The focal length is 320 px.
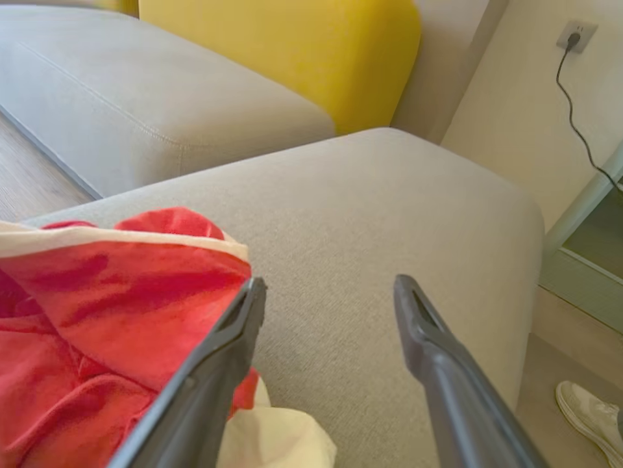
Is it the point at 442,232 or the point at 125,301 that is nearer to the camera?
the point at 125,301

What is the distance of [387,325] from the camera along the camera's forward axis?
0.320 m

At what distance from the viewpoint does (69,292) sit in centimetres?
15.5

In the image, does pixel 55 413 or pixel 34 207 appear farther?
pixel 34 207

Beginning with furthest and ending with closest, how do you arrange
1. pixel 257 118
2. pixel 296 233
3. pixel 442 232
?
pixel 257 118 → pixel 442 232 → pixel 296 233

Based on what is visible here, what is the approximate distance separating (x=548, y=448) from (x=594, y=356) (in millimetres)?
441

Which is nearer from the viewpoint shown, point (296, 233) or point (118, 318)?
point (118, 318)

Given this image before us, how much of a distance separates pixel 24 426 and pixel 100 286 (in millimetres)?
61

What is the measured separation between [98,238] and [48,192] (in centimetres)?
92.3

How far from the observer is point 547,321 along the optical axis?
0.970 m

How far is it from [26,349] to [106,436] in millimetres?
57

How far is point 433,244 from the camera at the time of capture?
452 millimetres

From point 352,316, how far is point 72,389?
0.749ft

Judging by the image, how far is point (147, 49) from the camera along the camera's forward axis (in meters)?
0.824

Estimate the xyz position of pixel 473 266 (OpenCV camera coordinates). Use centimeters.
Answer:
(22.4, 4.6, 43.7)

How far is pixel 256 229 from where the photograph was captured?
14.92 inches

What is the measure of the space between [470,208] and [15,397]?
61.2 cm

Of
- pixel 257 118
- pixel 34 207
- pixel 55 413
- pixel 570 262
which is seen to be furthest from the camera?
pixel 570 262

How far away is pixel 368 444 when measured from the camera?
0.762ft

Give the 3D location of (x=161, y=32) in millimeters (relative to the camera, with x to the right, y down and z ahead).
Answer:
(-446, -597, 964)

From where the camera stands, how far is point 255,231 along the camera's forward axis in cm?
37.7

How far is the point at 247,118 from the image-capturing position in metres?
0.669

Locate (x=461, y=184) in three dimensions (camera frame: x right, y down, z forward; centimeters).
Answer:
(30.6, -9.9, 64.6)
